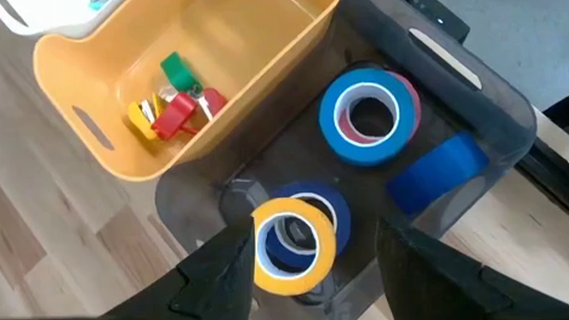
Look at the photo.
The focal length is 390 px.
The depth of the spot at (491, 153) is 24.7 centimeters.
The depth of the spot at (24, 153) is 35.8 centimeters.
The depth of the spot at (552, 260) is 26.5 centimeters.
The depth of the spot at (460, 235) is 27.9 centimeters.
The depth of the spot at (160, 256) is 31.8 centimeters.
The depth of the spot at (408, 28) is 24.9 centimeters.
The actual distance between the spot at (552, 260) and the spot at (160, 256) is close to 28.8 centimeters.
